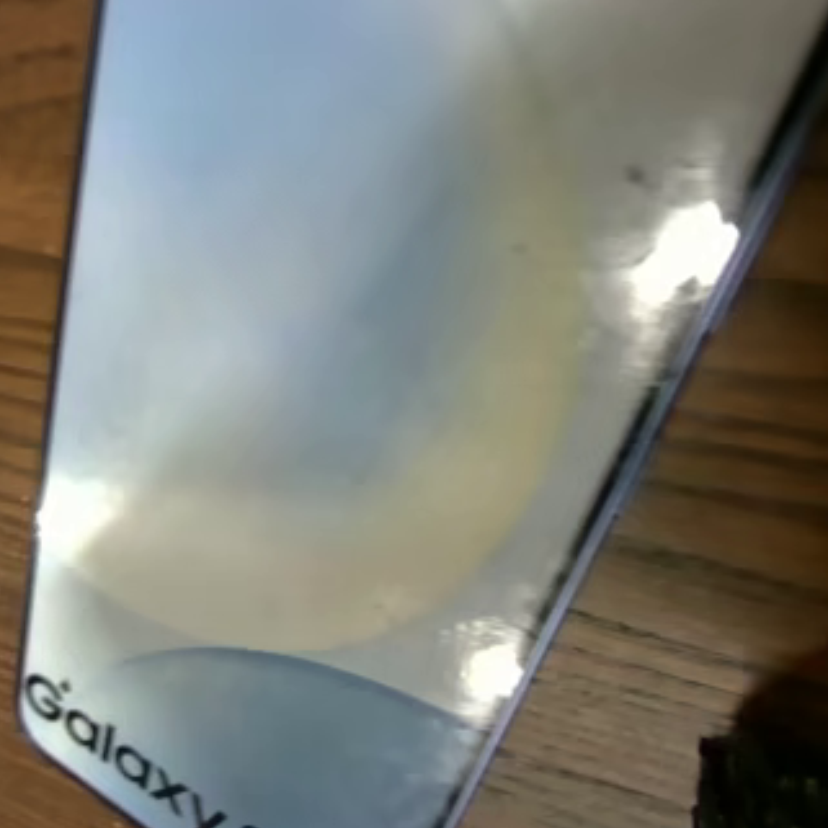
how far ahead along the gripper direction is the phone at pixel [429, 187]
0.6 inches

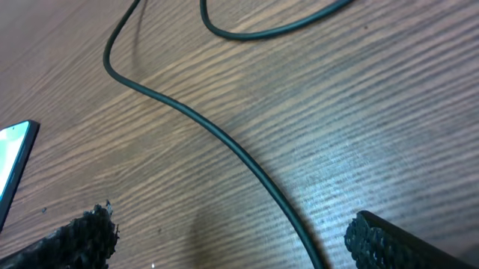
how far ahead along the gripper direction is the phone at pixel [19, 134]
6.4 inches

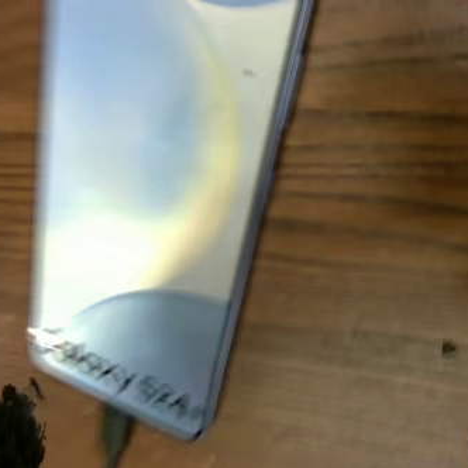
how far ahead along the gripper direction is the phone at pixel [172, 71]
2.3 inches

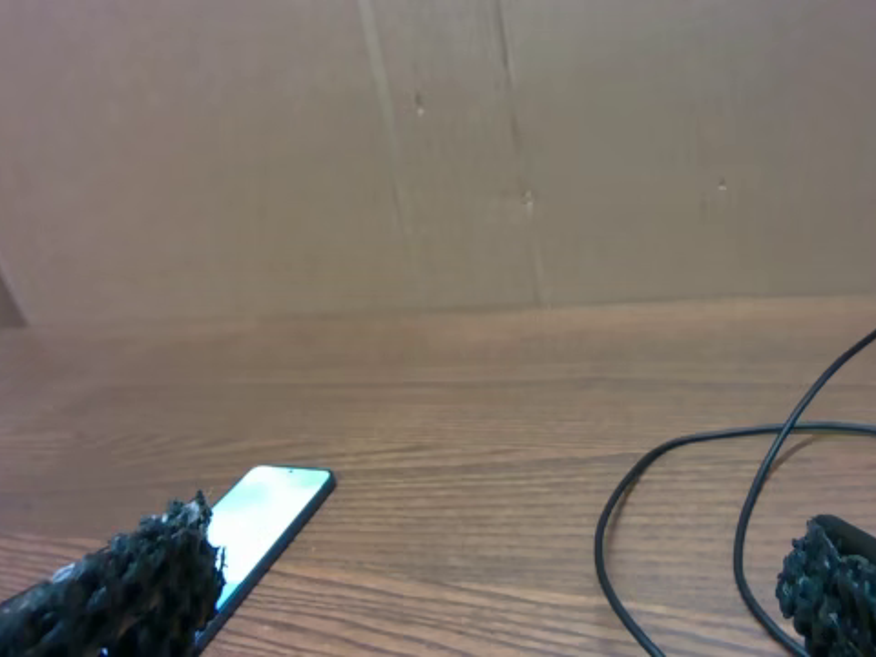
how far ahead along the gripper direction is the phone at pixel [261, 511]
9.3 inches

